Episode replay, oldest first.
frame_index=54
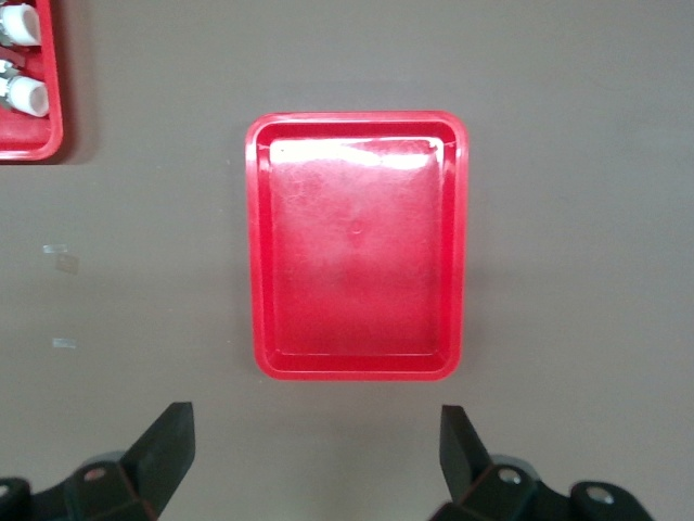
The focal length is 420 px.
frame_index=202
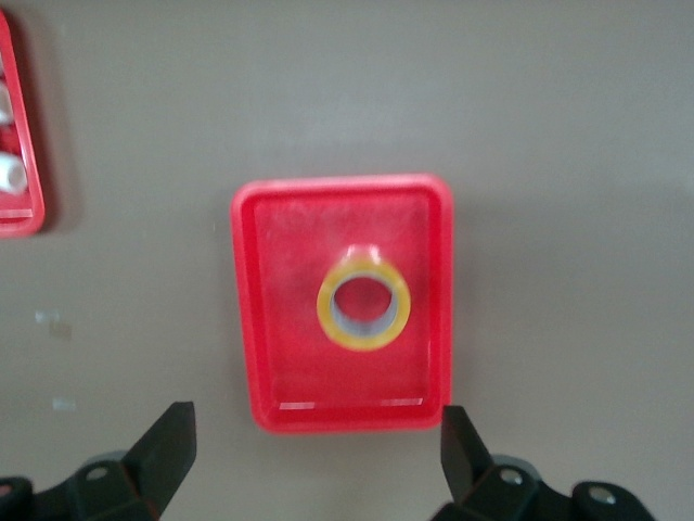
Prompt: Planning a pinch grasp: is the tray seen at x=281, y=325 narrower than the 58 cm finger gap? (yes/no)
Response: Yes

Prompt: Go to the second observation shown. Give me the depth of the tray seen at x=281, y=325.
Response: 55.8 cm

